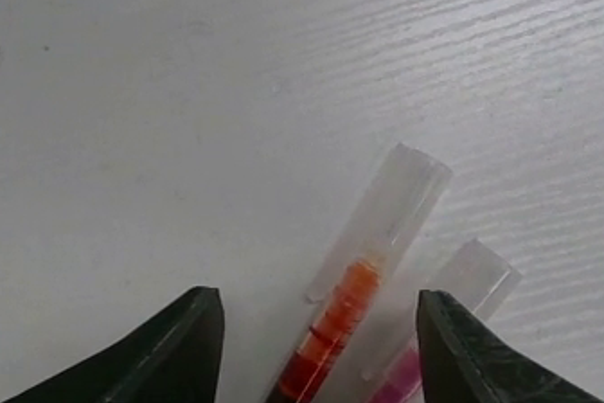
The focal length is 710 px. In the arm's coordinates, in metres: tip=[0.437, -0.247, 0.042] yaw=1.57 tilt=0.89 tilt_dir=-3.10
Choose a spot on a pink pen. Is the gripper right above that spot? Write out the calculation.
Pink pen: pixel (477, 277)
Where the gripper would land: (326, 292)
Error right in the picture ≈ 0.037 m
Error up in the picture ≈ 0.003 m
Picture right, in the arm's axes = (cos(yaw), sin(yaw)) = (cos(1.57), sin(1.57)) = (0.001, 1.000)
Picture up, in the arm's axes = (-sin(yaw), cos(yaw)) = (-1.000, 0.001)
Move = error right * picture right + error up * picture up = 0.037 * (0.001, 1.000) + 0.003 * (-1.000, 0.001) = (-0.003, 0.037) m
Target = tip + move = (0.437, -0.247) + (-0.003, 0.037) = (0.434, -0.210) m
Distance to move = sqrt((-0.003)^2 + 0.037^2) = 0.037 m
Lined up (within 0.02 m)? 0.037 >= 0.02, so no
